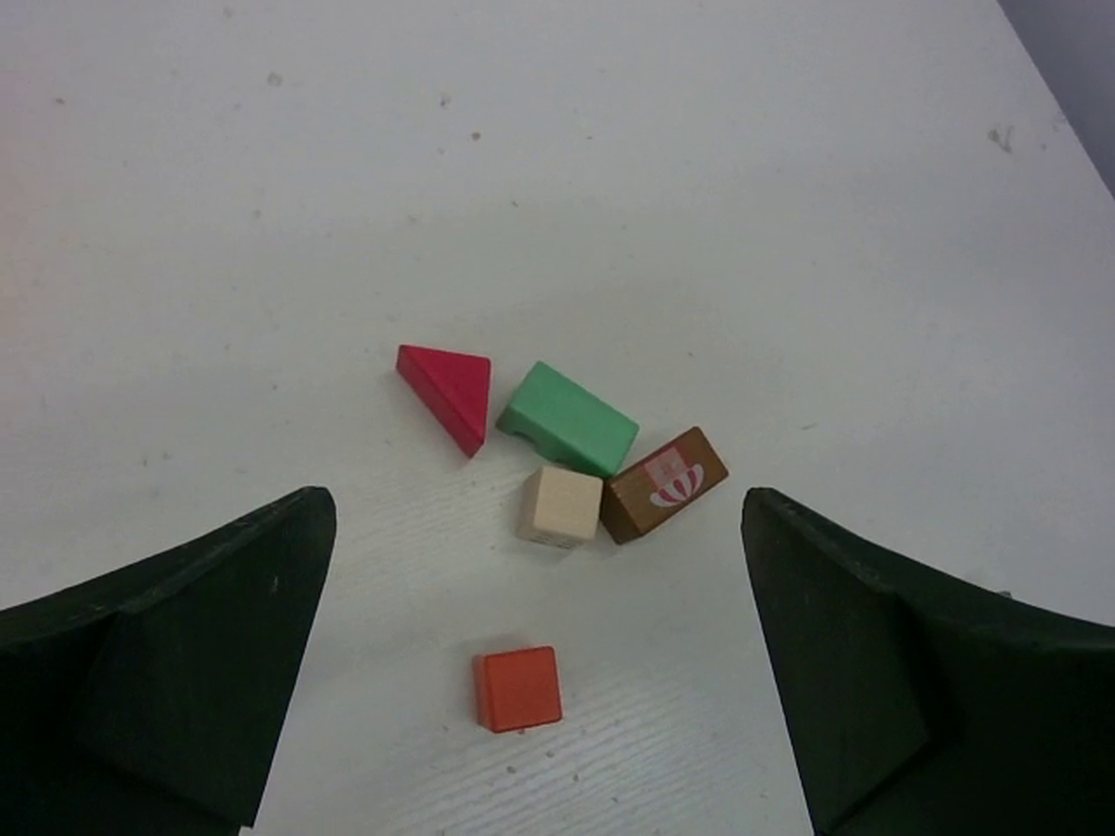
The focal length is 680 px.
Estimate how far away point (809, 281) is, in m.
0.444
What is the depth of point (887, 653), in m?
0.081
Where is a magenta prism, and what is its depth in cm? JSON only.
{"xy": [446, 392], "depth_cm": 30.5}
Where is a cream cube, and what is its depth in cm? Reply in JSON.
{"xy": [561, 505], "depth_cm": 30.5}
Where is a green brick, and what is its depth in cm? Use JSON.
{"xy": [568, 418], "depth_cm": 32.1}
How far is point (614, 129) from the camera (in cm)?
42.5
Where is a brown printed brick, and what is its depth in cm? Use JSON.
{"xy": [664, 485], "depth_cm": 32.6}
